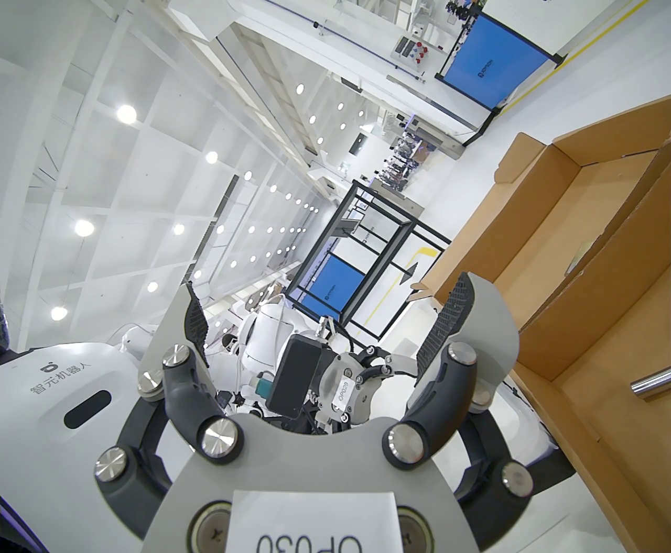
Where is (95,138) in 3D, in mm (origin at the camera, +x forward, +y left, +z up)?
(2367, 2449, 1199)

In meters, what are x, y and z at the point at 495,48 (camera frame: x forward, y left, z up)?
(2.359, -1.543, 2.042)

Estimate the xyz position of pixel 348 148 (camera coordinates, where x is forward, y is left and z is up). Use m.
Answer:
(5.019, -0.233, 2.169)

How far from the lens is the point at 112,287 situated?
11.173 ft

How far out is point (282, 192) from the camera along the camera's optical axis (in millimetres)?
5416

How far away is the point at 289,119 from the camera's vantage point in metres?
4.61

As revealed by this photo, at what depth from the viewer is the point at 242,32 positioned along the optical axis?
308.1 cm

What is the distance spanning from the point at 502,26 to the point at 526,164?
2.74 metres

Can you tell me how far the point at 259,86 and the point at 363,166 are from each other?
2.18 metres

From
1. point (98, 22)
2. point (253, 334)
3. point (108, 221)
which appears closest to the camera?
point (253, 334)

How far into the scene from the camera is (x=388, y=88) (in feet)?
9.21

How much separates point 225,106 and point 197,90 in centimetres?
46.9

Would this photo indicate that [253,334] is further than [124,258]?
No

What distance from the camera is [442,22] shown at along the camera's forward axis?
327.5 cm

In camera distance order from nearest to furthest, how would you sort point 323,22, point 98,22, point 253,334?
point 253,334 < point 98,22 < point 323,22

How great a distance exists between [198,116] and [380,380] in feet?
13.21

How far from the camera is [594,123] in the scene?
31.2 cm

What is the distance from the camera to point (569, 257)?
320 millimetres

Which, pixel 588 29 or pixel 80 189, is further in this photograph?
pixel 80 189

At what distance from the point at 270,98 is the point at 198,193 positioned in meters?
1.91

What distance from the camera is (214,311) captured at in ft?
16.54

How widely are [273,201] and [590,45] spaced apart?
4.93 metres

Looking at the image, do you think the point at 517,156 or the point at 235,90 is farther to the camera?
the point at 235,90
